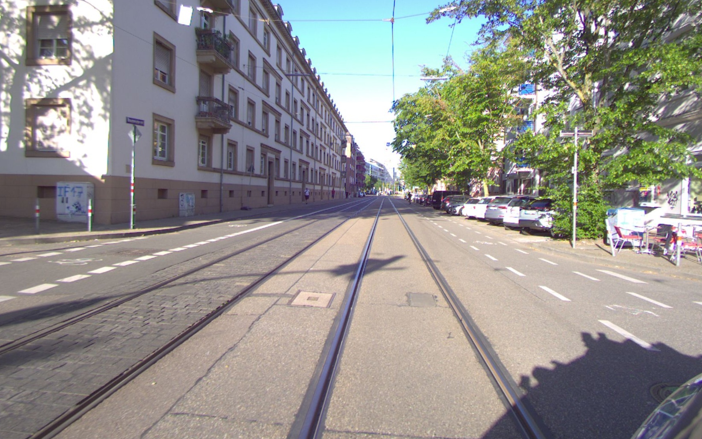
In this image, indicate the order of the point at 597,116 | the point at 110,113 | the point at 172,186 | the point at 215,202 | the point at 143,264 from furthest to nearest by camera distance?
the point at 215,202 > the point at 172,186 > the point at 110,113 > the point at 597,116 > the point at 143,264

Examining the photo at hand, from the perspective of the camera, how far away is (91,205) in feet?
40.3

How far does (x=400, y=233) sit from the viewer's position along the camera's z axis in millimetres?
15333

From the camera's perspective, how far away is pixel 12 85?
14.5m

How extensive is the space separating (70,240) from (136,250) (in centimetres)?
307

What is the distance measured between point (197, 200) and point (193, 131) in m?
3.34

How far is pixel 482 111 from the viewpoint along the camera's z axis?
2793cm

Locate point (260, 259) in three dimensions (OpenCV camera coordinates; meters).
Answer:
(-1.90, 0.81, 8.76)

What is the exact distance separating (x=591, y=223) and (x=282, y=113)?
28.9 metres

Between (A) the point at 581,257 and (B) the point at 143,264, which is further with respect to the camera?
(A) the point at 581,257

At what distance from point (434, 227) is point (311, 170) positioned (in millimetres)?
37597

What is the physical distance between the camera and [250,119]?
97.1 ft

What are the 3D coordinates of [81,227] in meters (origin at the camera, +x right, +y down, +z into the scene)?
(-8.45, 0.23, 12.86)

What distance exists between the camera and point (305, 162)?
4895cm

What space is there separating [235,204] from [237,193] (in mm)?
809

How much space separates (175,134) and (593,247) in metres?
16.7

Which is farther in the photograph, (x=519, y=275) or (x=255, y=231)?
(x=255, y=231)

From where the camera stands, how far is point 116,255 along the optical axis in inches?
348

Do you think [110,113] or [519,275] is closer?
[519,275]

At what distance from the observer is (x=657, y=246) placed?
12.8 metres

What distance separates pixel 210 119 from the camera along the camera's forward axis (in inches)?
809

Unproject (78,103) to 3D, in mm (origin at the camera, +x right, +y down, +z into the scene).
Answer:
(-9629, -3938, 14305)

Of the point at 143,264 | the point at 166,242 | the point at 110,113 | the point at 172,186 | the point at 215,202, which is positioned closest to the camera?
the point at 143,264
